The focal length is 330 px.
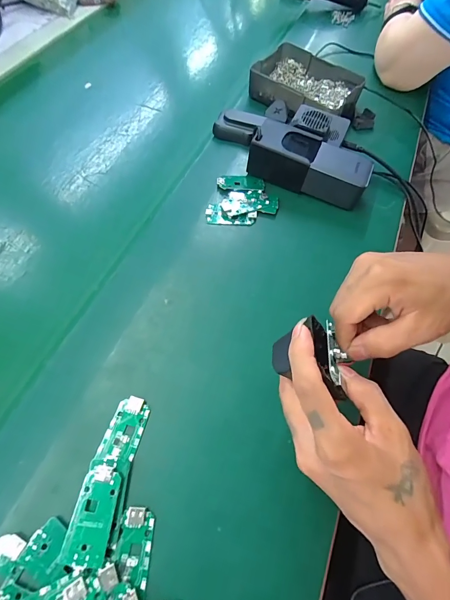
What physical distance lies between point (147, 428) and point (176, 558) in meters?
0.10

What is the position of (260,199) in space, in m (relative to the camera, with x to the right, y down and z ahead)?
(0.050, -0.136, 0.417)

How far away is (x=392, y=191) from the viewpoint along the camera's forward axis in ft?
1.44

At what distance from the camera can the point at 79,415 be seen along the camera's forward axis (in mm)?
322

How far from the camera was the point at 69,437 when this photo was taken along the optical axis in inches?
12.43

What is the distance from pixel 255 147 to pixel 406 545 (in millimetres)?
401

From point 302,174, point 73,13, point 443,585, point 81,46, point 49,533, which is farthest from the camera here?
point 81,46

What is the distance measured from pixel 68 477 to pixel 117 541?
0.213ft

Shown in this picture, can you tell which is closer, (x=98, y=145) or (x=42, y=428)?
(x=42, y=428)

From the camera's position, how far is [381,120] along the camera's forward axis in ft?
1.59

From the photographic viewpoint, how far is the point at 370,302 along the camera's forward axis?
231mm

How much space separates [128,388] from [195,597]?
0.544ft

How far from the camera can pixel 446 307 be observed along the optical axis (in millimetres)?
227

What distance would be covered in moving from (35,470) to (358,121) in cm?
59.6

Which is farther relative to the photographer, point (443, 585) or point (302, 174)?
point (302, 174)

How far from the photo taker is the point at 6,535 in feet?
0.94

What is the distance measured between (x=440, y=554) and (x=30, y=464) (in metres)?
0.31

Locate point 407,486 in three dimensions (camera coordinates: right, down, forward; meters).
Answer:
(0.114, 0.112, 0.205)

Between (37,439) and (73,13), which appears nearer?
(37,439)

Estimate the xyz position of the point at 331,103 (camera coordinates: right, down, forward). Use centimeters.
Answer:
(17.3, -31.9, 48.5)

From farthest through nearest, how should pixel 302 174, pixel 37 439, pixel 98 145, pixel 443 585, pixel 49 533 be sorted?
pixel 98 145 → pixel 302 174 → pixel 37 439 → pixel 49 533 → pixel 443 585

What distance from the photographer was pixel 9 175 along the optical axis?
808 mm

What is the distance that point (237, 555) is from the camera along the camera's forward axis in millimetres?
276
